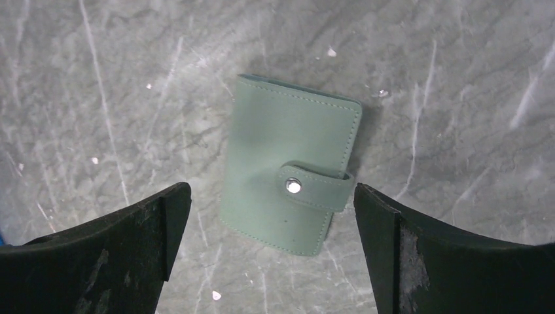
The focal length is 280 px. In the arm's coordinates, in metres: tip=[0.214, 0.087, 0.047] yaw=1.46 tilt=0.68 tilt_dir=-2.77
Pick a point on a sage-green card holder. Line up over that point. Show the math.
Sage-green card holder: pixel (288, 181)
Spot straight below the gripper: (285, 178)
Offset right in the image ≈ 0.002 m
Offset up in the image ≈ -0.002 m
Image right, in the arm's axes = (cos(yaw), sin(yaw)) = (cos(1.46), sin(1.46)) = (0.111, 0.994)
Image up, in the arm's axes = (-sin(yaw), cos(yaw)) = (-0.994, 0.111)
Move = offset right × image right + offset up × image up = 0.002 × (0.111, 0.994) + (-0.002) × (-0.994, 0.111) = (0.002, 0.002) m
New position = tip + move = (0.214, 0.087) + (0.002, 0.002) = (0.216, 0.089) m
Distance to move = √(0.002² + 0.002²) = 0.003 m
Already lined up (within 0.02 m)? 0.003 < 0.02, so yes
